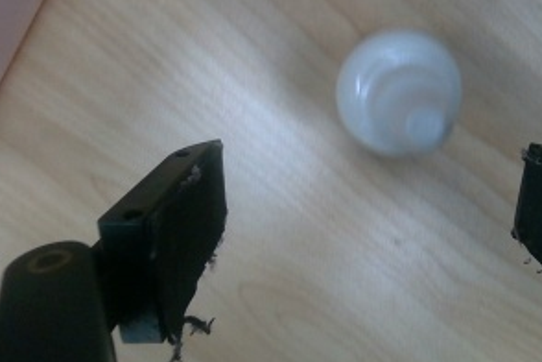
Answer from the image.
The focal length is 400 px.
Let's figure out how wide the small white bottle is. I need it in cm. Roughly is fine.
Approx. 4 centimetres.
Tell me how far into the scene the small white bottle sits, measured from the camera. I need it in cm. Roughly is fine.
Approx. 15 centimetres.
